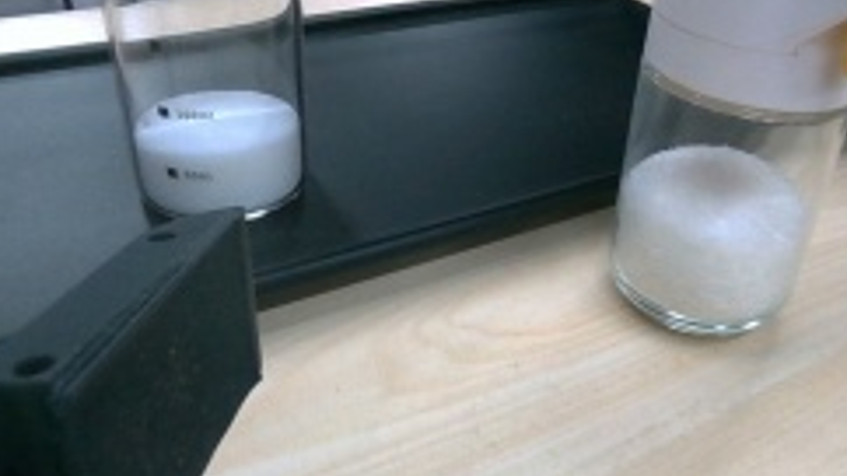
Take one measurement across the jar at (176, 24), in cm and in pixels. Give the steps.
Actual size ≈ 5.3 cm
Endpoints: (110, 30), (299, 15)
Apparent size = sqrt((299 - 110)^2 + (30 - 15)^2) = 190 px
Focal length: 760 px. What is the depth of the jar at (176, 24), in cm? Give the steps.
Depth = focal length * actual size / apparent size = 760 * 5.3 / 190 = 21.2 cm
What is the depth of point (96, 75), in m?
0.337
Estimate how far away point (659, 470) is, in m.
0.192
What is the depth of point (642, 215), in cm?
22.4
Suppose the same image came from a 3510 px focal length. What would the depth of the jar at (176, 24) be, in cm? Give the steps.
Depth = focal length * actual size / apparent size = 3510 * 5.3 / 190 = 97.9 cm
